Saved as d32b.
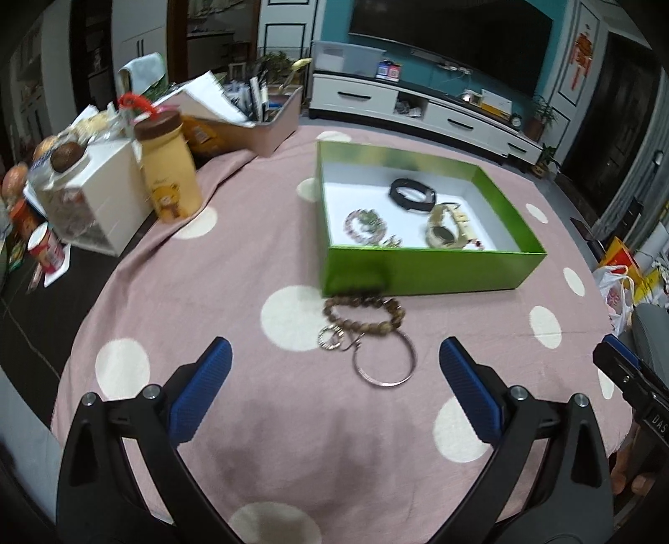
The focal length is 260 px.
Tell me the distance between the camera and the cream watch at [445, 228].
Approx. 32.3 cm.
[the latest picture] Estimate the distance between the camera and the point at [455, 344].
Approx. 9.7 cm.
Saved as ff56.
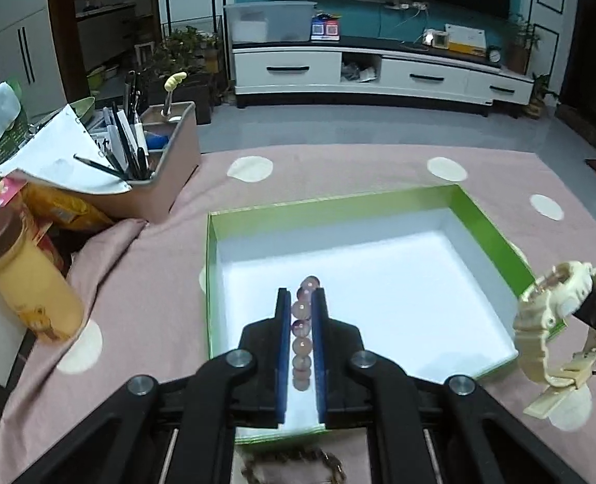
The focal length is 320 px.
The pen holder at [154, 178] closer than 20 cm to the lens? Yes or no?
No.
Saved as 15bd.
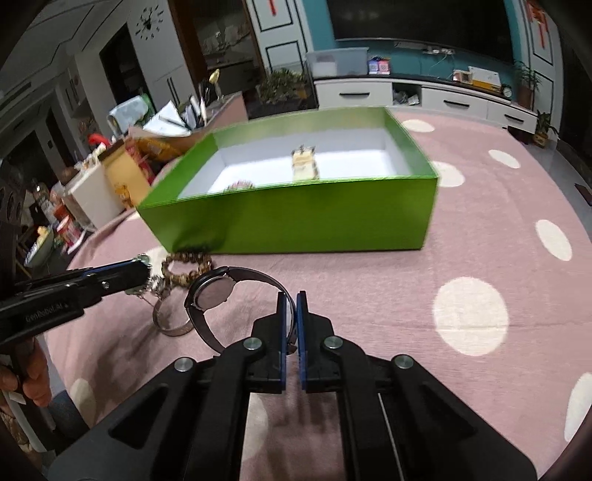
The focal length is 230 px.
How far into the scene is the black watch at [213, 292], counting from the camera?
Approx. 13.4 cm.
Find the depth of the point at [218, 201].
Approx. 17.2 cm.
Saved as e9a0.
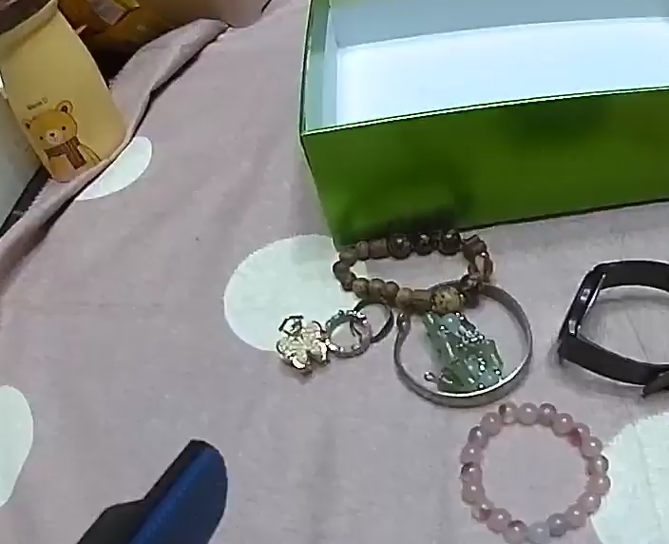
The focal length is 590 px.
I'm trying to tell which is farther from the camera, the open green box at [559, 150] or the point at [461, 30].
The point at [461, 30].
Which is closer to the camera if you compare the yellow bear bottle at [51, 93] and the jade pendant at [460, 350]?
The jade pendant.
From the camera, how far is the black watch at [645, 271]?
Approx. 22.3 cm.
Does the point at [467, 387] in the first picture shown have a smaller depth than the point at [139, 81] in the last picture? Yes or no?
Yes.
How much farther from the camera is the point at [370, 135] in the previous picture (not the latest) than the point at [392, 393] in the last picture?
6.0 cm.
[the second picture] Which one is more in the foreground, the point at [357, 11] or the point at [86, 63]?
The point at [357, 11].
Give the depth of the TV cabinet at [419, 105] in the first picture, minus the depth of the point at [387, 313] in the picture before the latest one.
145.8 cm.
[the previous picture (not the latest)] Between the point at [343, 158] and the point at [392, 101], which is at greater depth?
The point at [392, 101].
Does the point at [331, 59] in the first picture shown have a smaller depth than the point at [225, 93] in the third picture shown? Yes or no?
Yes.
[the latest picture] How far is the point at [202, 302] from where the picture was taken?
Approx. 29.1 cm.
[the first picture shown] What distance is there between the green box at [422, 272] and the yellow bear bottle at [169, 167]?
Approx. 30.1 cm.
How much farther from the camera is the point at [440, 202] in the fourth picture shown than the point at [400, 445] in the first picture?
9.8 cm.
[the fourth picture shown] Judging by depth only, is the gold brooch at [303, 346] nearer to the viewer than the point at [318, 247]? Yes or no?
Yes.
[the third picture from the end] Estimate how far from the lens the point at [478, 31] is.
Approx. 158.7 cm.
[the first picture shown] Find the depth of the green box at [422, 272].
Approx. 23.3 cm.
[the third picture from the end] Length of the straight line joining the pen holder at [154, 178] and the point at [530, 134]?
Approx. 229.6 cm.
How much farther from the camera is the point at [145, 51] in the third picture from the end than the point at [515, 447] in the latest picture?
256.9 cm.
